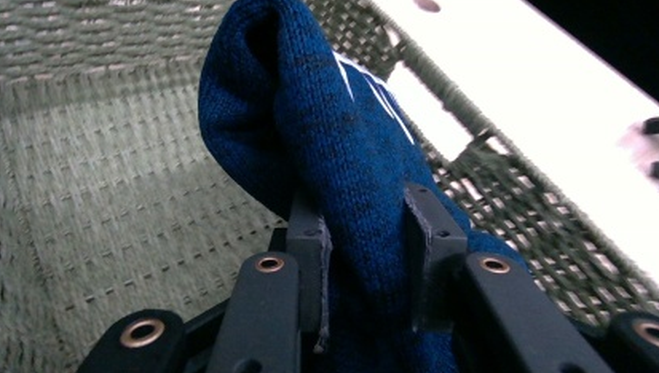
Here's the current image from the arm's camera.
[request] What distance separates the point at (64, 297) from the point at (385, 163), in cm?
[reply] Approx. 21.0 cm.
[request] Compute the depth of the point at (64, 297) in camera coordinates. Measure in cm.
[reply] Approx. 19.9 cm.
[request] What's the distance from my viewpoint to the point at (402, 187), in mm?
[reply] Approx. 98 mm.
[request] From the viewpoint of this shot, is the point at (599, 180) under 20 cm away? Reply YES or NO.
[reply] NO.
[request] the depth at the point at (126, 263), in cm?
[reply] Approx. 21.7 cm.
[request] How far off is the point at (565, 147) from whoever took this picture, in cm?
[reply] Approx. 42.5 cm.
